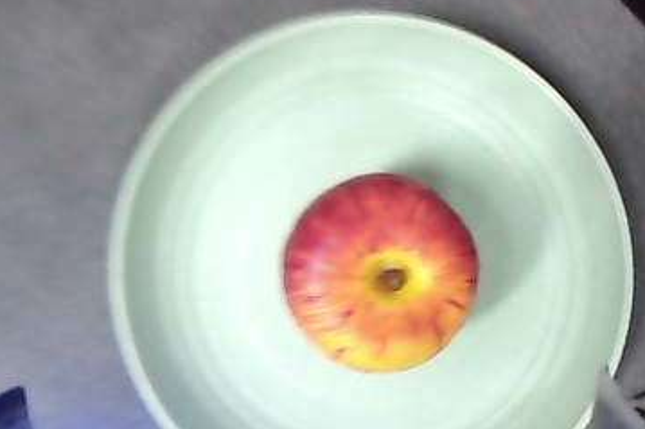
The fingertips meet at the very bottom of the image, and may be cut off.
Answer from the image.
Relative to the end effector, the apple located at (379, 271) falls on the right.
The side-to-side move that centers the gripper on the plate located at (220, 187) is 0.040 metres left.
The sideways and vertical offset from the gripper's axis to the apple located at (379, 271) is 0.020 metres right and 0.029 metres down.
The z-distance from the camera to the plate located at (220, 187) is 0.326 metres.
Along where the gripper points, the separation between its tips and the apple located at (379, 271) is 0.131 metres.
